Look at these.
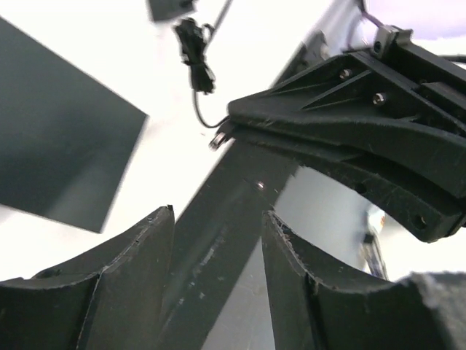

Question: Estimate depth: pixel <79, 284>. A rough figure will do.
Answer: 6 cm

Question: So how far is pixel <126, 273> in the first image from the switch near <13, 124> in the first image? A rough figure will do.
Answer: 15 cm

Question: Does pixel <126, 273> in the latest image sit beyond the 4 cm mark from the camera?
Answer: yes

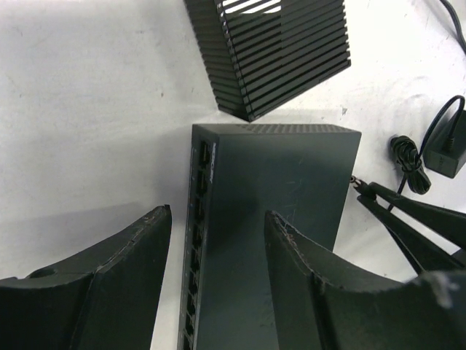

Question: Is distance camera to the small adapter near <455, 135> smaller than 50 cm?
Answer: yes

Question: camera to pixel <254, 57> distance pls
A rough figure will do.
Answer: 13 cm

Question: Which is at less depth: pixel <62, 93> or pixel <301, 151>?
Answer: pixel <62, 93>

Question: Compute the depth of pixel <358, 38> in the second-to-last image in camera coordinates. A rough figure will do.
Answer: 65 cm

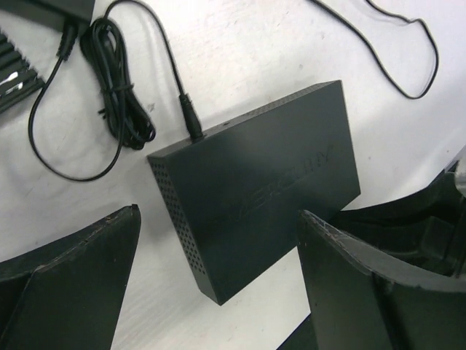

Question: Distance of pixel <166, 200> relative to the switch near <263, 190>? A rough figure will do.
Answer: 6 cm

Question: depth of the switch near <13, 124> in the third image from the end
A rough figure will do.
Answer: 18 cm

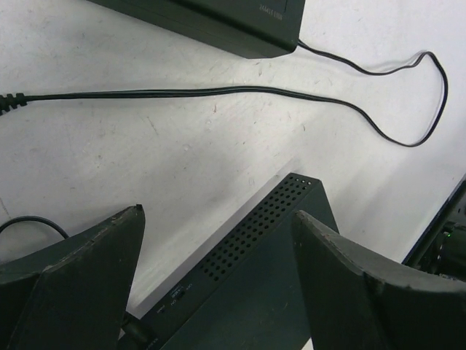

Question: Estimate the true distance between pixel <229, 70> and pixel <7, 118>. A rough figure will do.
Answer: 10 cm

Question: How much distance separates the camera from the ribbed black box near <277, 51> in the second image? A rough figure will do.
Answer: 13 cm

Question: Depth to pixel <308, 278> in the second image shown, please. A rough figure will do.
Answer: 7 cm

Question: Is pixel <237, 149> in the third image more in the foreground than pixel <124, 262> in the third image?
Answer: no

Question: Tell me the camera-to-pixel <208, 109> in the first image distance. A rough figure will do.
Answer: 34 cm

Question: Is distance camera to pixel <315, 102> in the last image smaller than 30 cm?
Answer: yes

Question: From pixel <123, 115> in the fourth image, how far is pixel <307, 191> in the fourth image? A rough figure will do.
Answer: 11 cm

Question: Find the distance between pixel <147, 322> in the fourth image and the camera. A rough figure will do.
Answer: 16 cm

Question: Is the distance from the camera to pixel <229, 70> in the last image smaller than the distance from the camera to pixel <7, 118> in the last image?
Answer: no

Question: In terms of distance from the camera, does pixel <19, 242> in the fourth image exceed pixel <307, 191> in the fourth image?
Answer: no

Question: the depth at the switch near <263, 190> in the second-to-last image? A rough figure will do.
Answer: 20 cm

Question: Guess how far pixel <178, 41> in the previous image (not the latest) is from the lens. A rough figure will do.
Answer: 19 cm

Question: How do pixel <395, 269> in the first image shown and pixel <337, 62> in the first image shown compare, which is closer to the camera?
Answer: pixel <337, 62> in the first image shown

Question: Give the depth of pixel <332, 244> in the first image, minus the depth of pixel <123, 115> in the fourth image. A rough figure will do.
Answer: 49 cm

